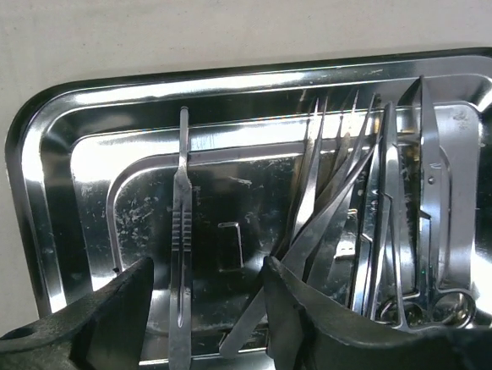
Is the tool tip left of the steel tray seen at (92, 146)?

no

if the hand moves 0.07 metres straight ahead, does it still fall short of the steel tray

no

